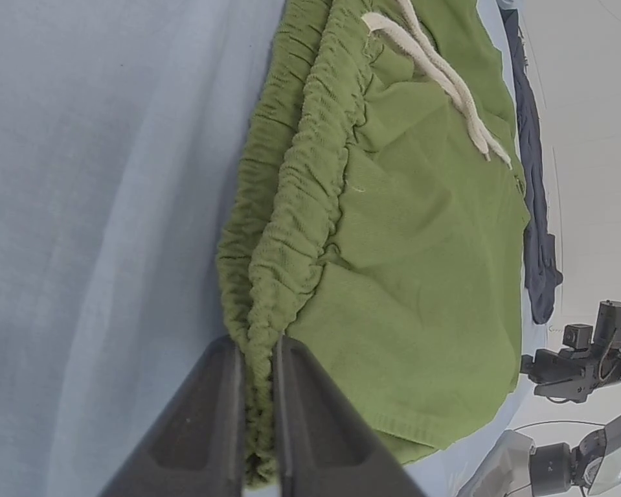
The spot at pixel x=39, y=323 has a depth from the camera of sixty millimetres.
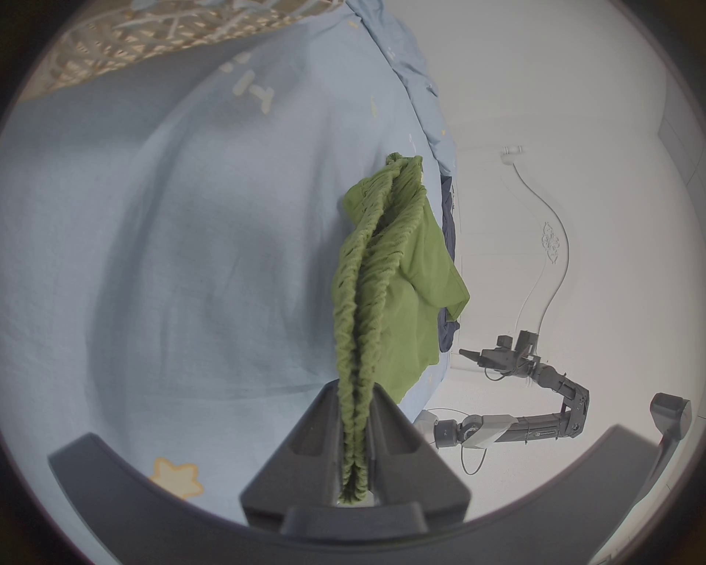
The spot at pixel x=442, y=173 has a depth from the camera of seven hundred twenty-eight millimetres.
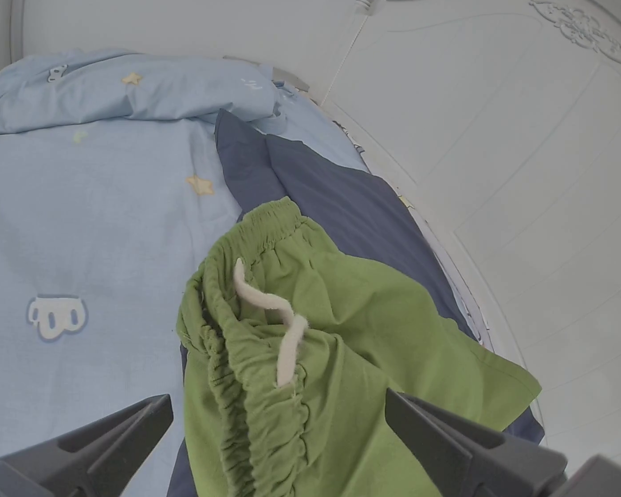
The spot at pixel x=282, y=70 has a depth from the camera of one thousand one hundred thirty-two millimetres.
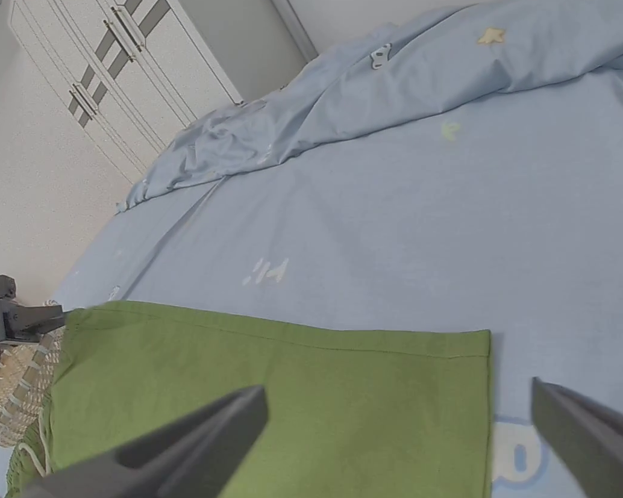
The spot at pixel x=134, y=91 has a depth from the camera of one thousand four hundred thirteen millimetres.
